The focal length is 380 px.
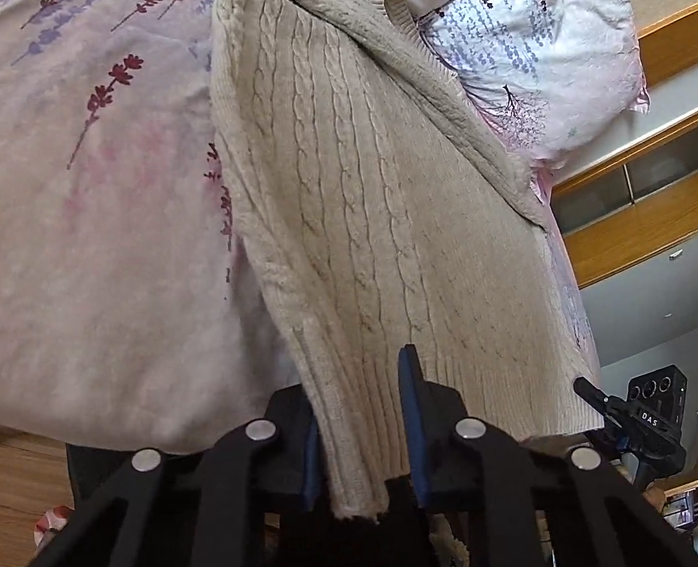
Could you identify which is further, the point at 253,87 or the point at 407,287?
the point at 407,287

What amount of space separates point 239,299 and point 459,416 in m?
0.07

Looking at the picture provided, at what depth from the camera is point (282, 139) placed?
0.515 ft

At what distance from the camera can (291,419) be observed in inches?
3.53

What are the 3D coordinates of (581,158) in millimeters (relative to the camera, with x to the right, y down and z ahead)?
(631, -334, 853)

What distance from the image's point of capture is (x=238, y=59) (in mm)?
147

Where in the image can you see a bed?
(29,183)

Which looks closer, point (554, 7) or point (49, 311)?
point (49, 311)

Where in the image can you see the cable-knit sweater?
[357,183]

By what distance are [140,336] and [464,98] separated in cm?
52.9

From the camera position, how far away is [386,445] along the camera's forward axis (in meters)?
0.14

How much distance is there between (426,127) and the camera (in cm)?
30.6

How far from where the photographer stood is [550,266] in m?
0.47

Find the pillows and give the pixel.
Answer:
(543, 46)

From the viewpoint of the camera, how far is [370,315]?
0.16 meters

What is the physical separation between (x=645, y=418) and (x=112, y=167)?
43.3 centimetres

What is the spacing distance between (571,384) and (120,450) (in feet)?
1.42

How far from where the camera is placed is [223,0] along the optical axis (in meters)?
0.15

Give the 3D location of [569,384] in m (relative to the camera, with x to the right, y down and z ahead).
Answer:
(0.246, 0.117, 0.367)

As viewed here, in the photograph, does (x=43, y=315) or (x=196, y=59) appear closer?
(x=43, y=315)
